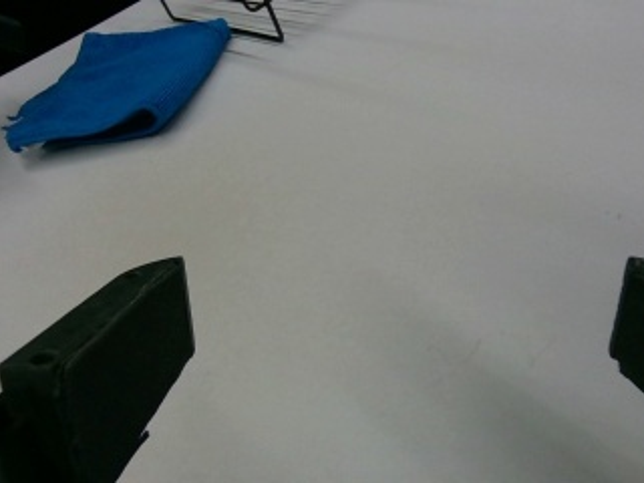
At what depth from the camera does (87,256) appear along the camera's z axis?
256mm

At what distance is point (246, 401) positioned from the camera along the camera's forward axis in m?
0.166

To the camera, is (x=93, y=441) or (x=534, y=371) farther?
(x=534, y=371)

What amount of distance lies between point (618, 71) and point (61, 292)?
320 millimetres

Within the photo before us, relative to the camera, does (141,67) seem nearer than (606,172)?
No

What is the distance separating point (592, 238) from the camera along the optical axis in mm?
162

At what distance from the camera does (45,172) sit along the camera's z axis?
1.123 feet

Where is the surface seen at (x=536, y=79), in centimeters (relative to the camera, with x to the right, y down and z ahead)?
(12.2, -9.2, 23.7)

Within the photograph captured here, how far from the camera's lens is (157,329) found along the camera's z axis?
0.266 ft

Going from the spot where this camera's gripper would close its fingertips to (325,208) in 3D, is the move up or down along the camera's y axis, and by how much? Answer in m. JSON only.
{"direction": "up", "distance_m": 0.023}

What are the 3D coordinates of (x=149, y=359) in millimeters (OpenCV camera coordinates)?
(-30, 20, 79)

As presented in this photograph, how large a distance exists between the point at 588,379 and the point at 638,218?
0.073m

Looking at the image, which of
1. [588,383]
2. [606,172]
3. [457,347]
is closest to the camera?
[588,383]

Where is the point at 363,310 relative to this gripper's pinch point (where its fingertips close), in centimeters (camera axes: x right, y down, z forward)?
(-0.2, 2.1, 6.4)

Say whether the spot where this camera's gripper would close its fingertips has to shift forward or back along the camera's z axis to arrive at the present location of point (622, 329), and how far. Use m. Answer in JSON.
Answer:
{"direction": "back", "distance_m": 0.031}

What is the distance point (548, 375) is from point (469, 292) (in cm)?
4.1

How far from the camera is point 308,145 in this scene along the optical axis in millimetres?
261

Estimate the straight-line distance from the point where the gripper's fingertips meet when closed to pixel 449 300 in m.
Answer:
0.064

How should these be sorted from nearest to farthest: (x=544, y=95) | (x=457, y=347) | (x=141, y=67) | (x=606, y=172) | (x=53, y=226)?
1. (x=457, y=347)
2. (x=606, y=172)
3. (x=544, y=95)
4. (x=53, y=226)
5. (x=141, y=67)

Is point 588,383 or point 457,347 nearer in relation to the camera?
point 588,383

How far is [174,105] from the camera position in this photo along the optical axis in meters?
0.330

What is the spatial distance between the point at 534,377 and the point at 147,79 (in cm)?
36.3

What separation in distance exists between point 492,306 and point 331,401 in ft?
0.223

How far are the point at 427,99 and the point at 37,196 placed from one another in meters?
0.274

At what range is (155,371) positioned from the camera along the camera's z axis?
0.081 metres

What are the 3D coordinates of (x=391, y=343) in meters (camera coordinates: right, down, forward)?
(0.026, 0.038, 0.162)

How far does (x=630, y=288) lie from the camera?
0.077 m
